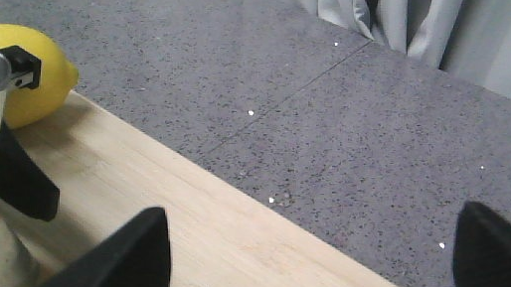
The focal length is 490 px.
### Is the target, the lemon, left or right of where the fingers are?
Left

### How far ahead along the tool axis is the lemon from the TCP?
184 mm

